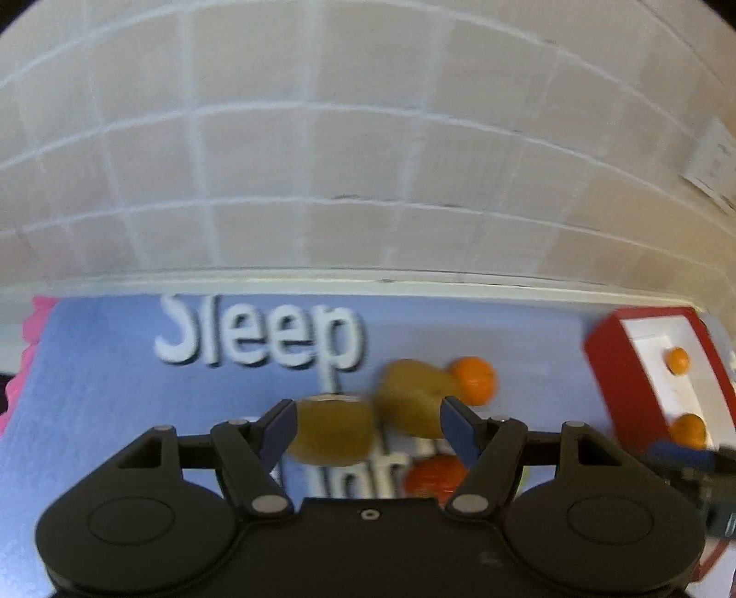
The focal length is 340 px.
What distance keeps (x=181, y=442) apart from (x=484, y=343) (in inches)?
10.70

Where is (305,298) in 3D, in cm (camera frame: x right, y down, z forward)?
(-5.2, -2.0, 28.6)

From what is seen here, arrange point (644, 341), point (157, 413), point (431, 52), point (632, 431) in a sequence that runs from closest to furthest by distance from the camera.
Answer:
point (431, 52) < point (157, 413) < point (632, 431) < point (644, 341)

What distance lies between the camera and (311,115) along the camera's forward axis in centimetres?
18.2

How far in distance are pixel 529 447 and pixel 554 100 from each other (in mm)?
221

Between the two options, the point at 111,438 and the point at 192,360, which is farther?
the point at 192,360

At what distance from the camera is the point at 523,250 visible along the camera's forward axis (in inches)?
11.57

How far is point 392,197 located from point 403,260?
2.68 inches

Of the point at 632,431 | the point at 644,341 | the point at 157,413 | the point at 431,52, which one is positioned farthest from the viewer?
the point at 644,341

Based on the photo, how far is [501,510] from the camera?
2.31 inches

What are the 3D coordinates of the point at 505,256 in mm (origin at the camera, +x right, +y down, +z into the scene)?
(129, -62, 300)

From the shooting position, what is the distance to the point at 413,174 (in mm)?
224

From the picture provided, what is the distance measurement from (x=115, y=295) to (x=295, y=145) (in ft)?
0.70

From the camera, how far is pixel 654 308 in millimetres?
298

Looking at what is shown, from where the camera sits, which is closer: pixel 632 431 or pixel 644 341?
pixel 632 431

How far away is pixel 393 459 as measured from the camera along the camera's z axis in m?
0.24

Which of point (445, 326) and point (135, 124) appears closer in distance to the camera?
point (135, 124)

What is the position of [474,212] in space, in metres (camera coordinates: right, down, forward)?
(0.085, -0.088, 0.256)

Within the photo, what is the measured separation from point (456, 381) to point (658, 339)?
0.36 metres

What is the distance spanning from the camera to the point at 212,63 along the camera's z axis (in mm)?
141

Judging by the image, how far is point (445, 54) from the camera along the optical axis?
152mm

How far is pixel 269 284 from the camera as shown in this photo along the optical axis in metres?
0.29

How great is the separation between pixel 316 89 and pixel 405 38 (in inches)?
2.40
